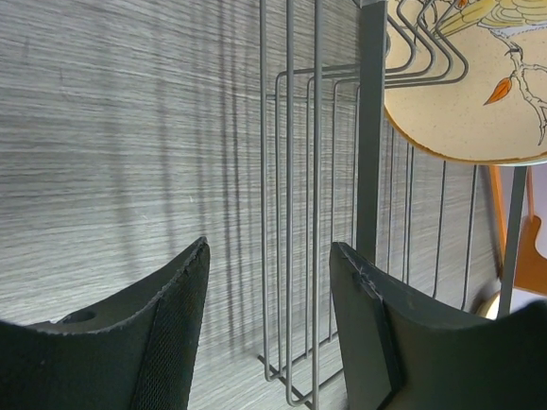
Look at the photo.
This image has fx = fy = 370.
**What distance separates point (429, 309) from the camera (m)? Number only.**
0.077

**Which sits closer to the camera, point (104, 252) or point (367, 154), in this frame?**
point (367, 154)

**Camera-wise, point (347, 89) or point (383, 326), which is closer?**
point (383, 326)

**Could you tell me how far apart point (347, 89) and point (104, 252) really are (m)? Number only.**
0.227

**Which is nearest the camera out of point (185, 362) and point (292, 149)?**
point (185, 362)

